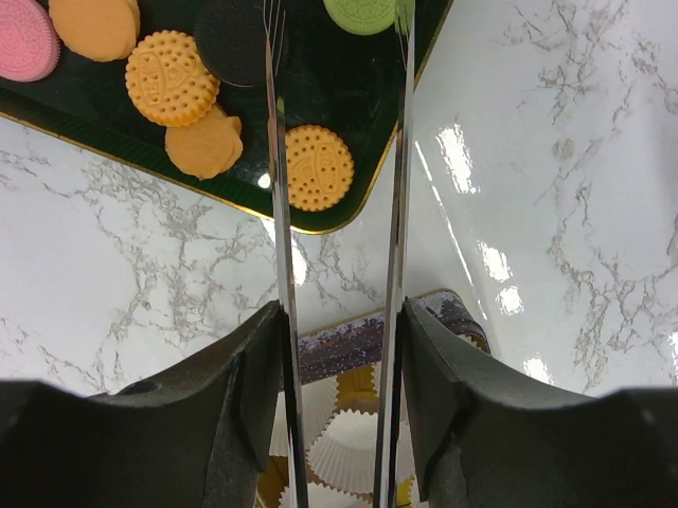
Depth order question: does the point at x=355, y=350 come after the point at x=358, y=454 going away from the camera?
No.
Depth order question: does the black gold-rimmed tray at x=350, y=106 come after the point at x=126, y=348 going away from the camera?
No.
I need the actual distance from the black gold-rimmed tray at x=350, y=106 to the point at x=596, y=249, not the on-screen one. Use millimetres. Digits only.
180
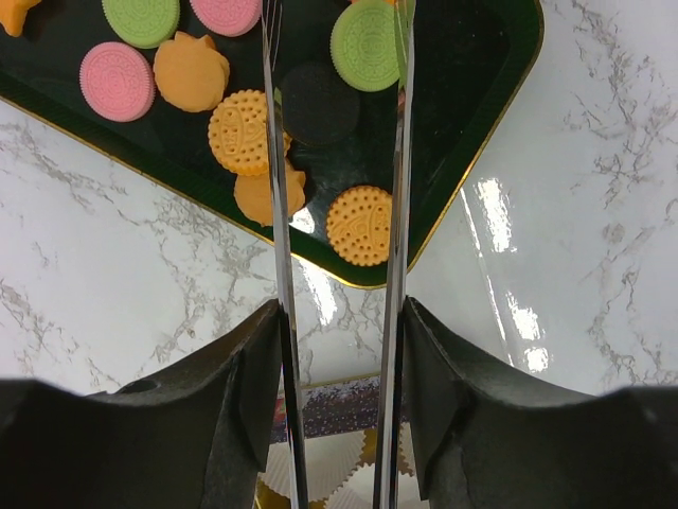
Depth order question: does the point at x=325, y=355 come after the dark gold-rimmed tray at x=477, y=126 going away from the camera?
Yes.
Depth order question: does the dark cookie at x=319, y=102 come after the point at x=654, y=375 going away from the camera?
No.
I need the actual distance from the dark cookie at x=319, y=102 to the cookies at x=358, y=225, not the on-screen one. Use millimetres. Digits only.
72
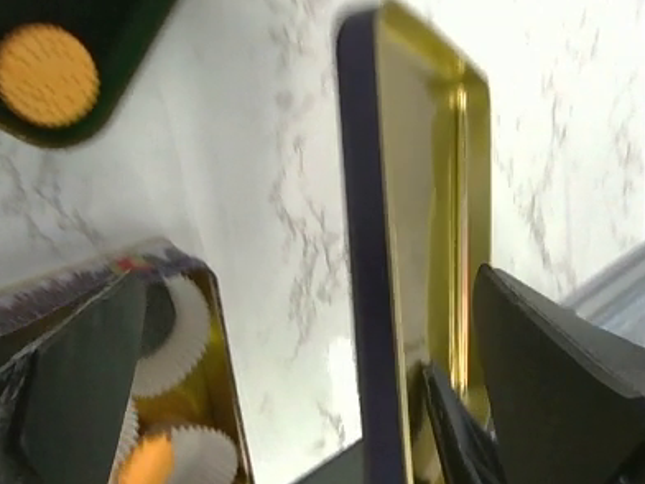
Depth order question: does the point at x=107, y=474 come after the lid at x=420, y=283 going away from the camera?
No.
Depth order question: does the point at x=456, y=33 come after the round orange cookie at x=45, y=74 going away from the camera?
Yes.
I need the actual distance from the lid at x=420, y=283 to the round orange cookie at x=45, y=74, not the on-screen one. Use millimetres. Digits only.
207
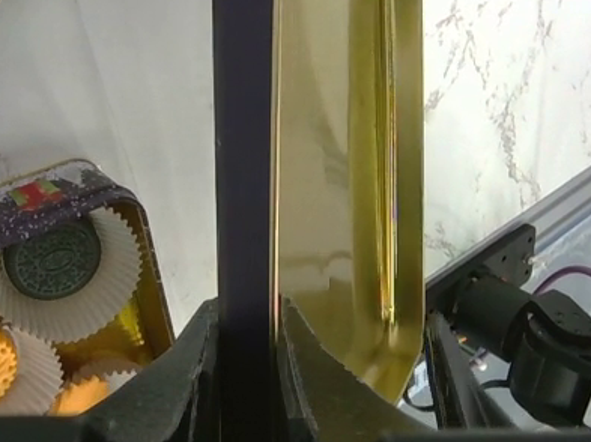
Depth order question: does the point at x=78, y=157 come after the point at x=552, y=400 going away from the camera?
No.
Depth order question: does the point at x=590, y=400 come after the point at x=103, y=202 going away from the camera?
Yes.
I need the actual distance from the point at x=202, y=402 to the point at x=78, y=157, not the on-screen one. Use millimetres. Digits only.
229
